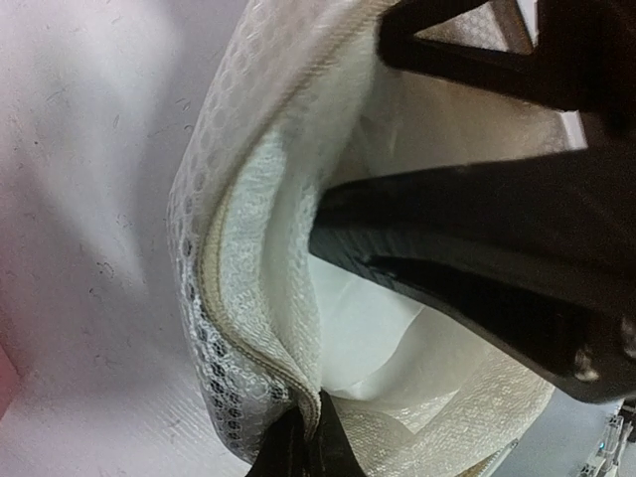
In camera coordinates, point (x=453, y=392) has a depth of 15.1 centimeters.
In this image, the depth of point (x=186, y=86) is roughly 12.6 centimeters.
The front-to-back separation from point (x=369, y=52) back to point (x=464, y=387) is 4.5 centimeters.
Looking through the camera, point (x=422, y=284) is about 6.6 centimeters away.
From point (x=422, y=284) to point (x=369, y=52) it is 8.2 centimeters.
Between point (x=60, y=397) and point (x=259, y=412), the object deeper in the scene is point (x=60, y=397).
